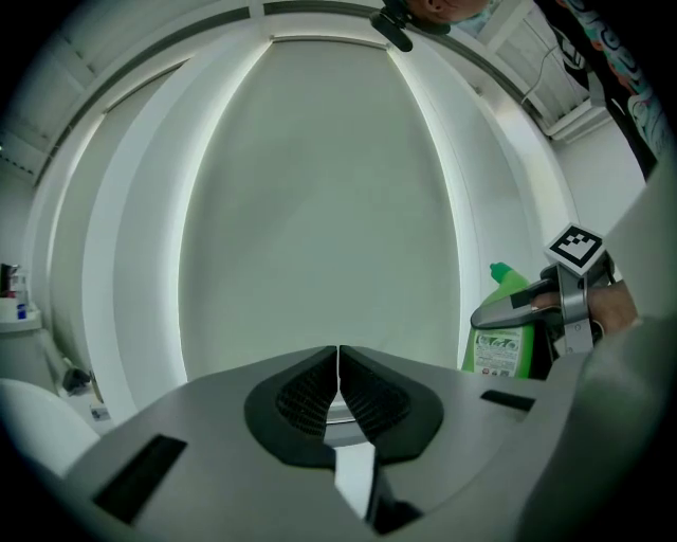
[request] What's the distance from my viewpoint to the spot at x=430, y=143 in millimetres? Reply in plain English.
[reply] The estimated depth of the spot at x=430, y=143 from the camera is 454 mm.
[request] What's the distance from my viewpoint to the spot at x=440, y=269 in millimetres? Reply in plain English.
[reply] The estimated depth of the spot at x=440, y=269 from the camera is 414 mm.
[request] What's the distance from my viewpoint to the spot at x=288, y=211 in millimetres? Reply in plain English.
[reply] The estimated depth of the spot at x=288, y=211 from the camera is 370 mm.
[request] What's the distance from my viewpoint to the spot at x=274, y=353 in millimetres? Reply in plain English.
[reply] The estimated depth of the spot at x=274, y=353 from the camera is 343 mm.
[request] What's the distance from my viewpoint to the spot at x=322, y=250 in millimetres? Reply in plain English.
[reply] The estimated depth of the spot at x=322, y=250 from the camera is 375 mm.
